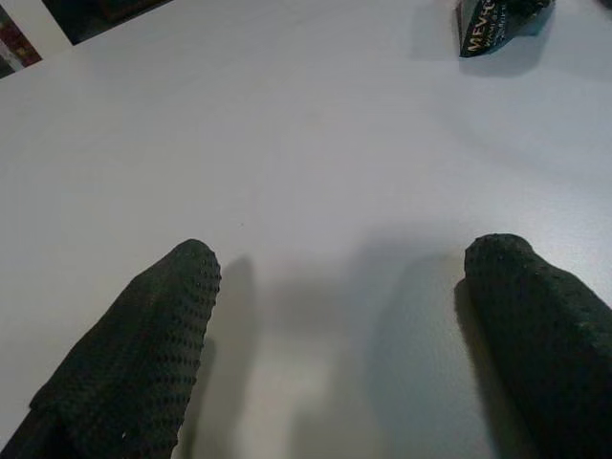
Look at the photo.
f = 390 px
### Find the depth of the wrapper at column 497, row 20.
16.3 cm.

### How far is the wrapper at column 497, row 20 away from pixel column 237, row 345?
16.6 cm.

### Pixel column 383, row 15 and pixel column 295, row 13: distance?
6.8 cm.

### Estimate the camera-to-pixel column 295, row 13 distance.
25.5 cm.

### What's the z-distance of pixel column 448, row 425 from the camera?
8.4 cm.

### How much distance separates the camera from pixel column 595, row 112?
13.4 cm.

